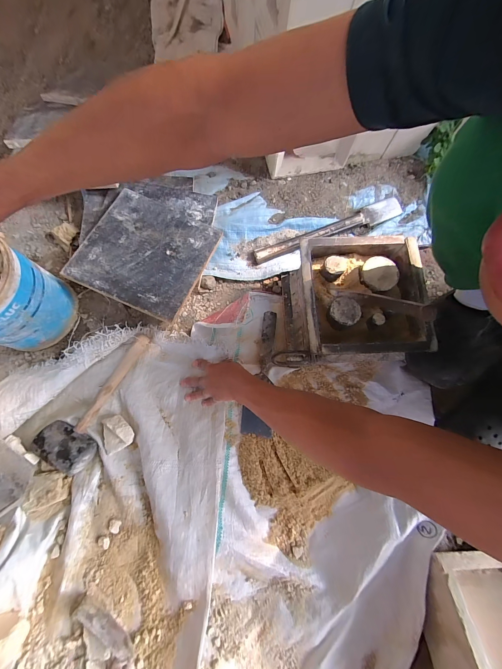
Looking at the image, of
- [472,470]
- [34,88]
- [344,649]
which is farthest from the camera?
[34,88]

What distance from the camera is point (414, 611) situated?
0.429m

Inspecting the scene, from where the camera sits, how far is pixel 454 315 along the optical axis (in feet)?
1.676

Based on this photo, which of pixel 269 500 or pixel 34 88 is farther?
pixel 34 88

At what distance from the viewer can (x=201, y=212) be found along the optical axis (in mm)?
619

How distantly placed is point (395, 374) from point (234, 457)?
390 millimetres

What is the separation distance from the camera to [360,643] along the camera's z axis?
17.56 inches

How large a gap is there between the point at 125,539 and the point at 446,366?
0.700 meters

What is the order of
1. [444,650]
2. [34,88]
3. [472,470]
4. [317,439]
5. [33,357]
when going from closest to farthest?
[472,470] → [317,439] → [444,650] → [33,357] → [34,88]

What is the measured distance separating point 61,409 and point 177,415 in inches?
9.30

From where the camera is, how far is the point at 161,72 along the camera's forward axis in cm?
20.6

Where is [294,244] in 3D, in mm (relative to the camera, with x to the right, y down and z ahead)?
(106, -221, 631)

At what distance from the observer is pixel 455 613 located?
1.283 ft

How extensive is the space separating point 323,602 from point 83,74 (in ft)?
4.443

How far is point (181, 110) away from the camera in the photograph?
21.1cm

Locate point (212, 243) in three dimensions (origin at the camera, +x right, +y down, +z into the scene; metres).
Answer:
(-0.087, -0.206, 0.583)

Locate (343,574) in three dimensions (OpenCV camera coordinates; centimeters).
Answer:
(16.5, 42.9, 46.0)

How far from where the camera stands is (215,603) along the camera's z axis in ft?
1.497

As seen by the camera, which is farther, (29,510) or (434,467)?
(29,510)

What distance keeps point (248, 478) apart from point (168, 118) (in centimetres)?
55.5

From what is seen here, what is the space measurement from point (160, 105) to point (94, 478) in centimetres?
60.1

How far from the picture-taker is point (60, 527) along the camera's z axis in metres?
0.477

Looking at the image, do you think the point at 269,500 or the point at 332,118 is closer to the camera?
the point at 332,118
